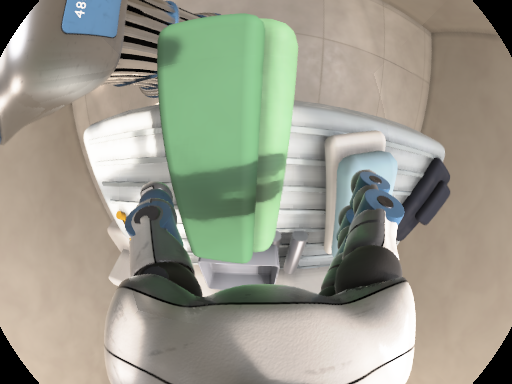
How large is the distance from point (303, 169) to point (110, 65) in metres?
0.415

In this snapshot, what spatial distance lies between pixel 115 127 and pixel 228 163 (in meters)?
0.297

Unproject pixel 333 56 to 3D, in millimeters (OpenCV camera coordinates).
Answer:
(461, -807, 745)

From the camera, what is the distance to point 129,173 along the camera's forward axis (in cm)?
30.5

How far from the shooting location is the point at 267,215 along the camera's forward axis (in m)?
0.204

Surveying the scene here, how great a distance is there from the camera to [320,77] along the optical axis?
0.831 metres

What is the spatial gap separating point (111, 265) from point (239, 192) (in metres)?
2.302

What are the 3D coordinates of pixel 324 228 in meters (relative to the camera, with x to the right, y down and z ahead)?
(0.158, 0.084, 0.375)

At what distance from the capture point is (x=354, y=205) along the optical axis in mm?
84

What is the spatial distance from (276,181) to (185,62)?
0.463 feet

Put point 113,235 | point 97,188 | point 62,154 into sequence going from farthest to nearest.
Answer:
1. point 97,188
2. point 62,154
3. point 113,235

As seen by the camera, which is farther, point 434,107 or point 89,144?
point 434,107

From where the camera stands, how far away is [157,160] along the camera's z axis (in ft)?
0.927

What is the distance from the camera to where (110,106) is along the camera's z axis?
87.5cm

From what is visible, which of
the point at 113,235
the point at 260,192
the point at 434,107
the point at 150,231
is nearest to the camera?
the point at 150,231

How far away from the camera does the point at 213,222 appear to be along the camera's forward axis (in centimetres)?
18.2

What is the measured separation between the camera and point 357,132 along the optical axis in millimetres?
243

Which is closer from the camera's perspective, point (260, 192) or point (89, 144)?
point (260, 192)

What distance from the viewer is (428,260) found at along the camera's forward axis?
0.805 m

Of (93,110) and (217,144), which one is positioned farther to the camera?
(93,110)

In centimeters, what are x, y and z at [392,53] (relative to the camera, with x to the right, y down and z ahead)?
(92.8, -94.2, 64.8)

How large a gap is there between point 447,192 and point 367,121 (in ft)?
1.025

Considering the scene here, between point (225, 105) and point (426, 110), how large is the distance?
5.525ft
